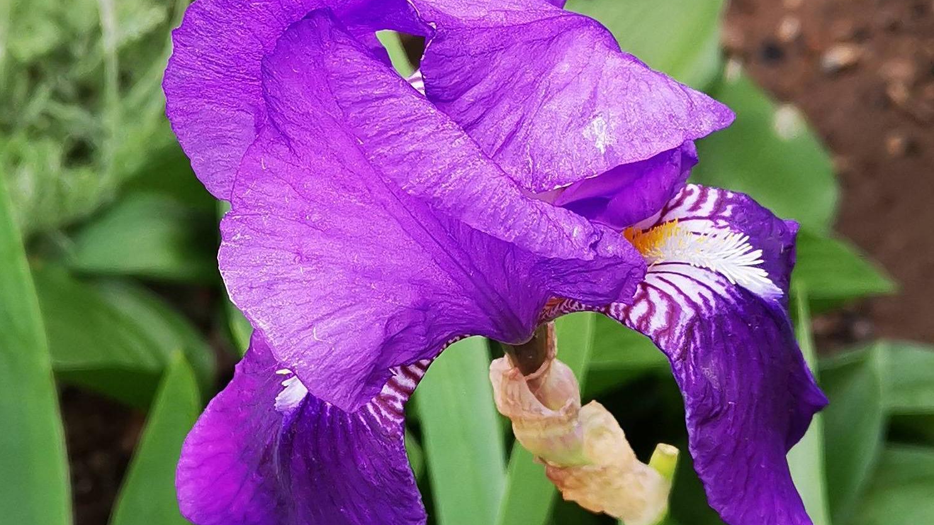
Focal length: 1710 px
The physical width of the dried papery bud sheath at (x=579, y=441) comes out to 13 mm.
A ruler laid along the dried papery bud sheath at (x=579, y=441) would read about 35 mm.
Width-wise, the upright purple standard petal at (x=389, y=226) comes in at 54 mm.
